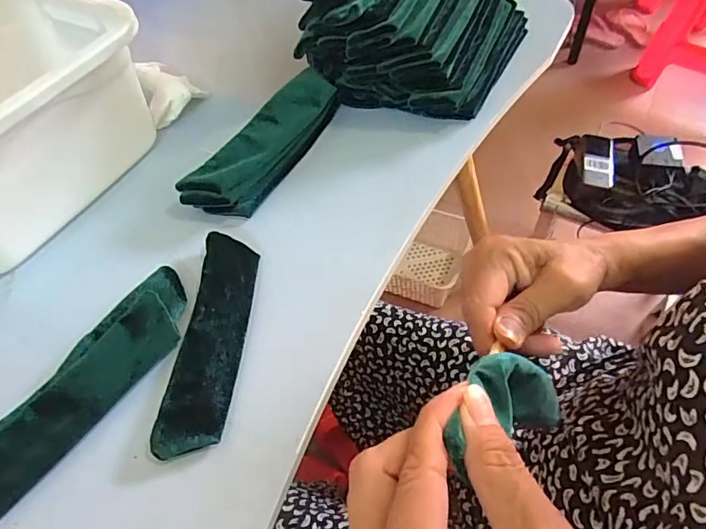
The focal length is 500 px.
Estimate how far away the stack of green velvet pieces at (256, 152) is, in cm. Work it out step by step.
Edges: (201, 209), (335, 87)
True span ~ 16.7 cm
Span in the image = sqrt((335 - 201)**2 + (209 - 87)**2) = 181 px
Distance from the camera = focal length * true span / span in the image = 500 * 16.7 / 181 = 46.1 cm
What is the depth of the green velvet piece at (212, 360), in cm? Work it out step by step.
Edges: (228, 235), (163, 461)
True span ~ 16.6 cm
Span in the image = sqrt((228 - 163)**2 + (461 - 235)**2) = 235 px
Distance from the camera = focal length * true span / span in the image = 500 * 16.6 / 235 = 35.3 cm
